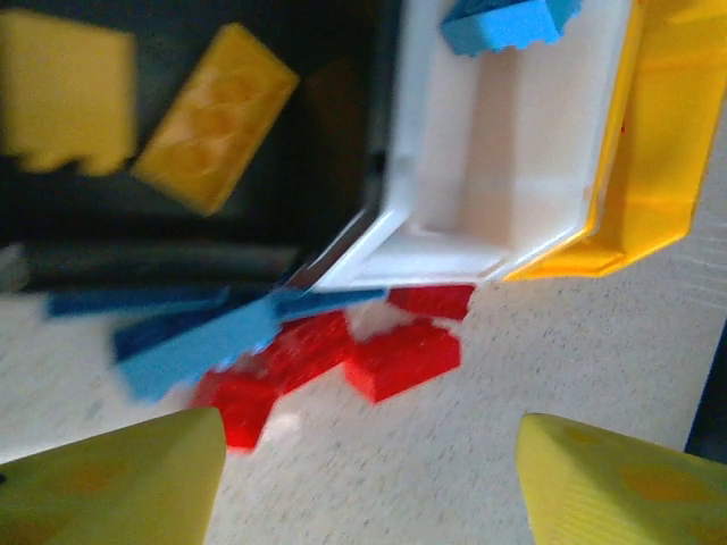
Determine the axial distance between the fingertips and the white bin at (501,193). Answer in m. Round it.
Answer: 0.17m.
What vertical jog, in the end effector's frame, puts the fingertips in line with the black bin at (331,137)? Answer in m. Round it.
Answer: Up: 0.04m.
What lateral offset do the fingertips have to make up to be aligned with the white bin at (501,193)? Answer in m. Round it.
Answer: Right: 0.07m.
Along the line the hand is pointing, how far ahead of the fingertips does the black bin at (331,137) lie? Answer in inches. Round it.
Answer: 4in.
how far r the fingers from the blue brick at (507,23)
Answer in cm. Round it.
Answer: 20cm.
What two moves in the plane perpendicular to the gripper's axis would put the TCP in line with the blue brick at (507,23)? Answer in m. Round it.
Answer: Right: 0.06m; up: 0.08m.
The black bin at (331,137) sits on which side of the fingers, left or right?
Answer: Left.
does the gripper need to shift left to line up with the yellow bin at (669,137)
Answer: No.
